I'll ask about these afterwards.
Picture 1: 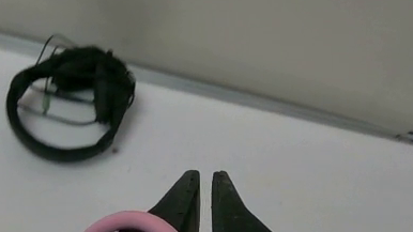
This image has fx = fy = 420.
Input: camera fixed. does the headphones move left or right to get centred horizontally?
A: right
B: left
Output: A
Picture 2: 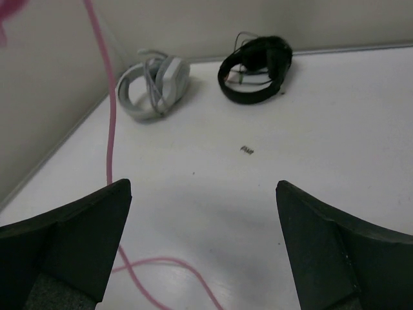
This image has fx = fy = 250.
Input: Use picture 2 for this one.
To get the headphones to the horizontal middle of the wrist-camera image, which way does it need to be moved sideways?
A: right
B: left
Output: B
